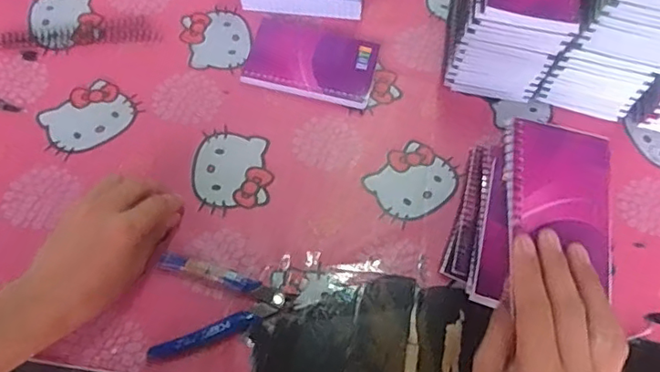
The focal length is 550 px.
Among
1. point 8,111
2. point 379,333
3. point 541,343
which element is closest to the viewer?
point 541,343

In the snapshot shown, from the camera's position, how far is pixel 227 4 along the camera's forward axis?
24.39 inches

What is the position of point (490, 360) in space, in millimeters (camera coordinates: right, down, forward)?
(99, 108, 342)

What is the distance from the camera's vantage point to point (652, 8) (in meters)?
0.443

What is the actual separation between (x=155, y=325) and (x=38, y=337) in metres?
0.087

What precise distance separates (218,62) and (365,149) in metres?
0.183

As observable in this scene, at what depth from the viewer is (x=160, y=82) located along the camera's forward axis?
1.849 feet

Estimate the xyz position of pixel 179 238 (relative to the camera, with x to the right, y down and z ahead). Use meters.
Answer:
(-0.134, 0.047, 0.492)

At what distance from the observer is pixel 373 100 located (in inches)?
22.38

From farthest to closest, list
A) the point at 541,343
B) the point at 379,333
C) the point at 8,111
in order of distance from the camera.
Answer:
the point at 8,111, the point at 379,333, the point at 541,343

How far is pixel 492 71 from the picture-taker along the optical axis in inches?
21.40

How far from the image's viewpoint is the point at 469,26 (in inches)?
19.46

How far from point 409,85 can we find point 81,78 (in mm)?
336

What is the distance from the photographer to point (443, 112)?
56.9 centimetres

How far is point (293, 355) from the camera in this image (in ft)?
1.489

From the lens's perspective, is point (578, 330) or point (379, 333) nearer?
point (578, 330)

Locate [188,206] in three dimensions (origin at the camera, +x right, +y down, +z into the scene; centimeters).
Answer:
(-12.9, 1.9, 50.6)

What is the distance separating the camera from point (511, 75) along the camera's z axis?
54.5cm

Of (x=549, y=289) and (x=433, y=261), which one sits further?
(x=433, y=261)

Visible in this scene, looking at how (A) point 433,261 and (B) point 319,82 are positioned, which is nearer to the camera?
(A) point 433,261

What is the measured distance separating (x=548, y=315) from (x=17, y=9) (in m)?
0.599

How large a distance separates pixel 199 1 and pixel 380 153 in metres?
0.272
